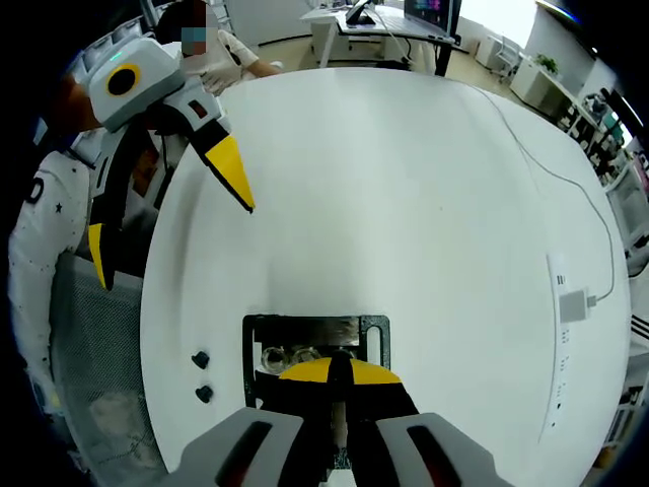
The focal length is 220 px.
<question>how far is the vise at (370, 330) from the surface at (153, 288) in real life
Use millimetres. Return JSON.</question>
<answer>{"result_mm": 277}</answer>
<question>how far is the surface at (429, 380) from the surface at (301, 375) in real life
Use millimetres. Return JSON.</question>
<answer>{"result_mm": 151}</answer>
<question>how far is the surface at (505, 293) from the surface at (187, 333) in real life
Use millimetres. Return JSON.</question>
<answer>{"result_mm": 366}</answer>
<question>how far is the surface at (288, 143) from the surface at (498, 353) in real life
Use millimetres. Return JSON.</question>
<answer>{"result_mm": 371}</answer>
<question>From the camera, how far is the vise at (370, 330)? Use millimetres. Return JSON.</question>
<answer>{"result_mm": 187}</answer>
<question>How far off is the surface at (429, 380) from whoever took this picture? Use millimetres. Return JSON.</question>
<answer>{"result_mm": 168}</answer>
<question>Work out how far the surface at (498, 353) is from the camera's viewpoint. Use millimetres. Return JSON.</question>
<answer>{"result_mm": 167}</answer>
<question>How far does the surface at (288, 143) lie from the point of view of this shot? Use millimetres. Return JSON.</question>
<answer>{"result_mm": 264}</answer>
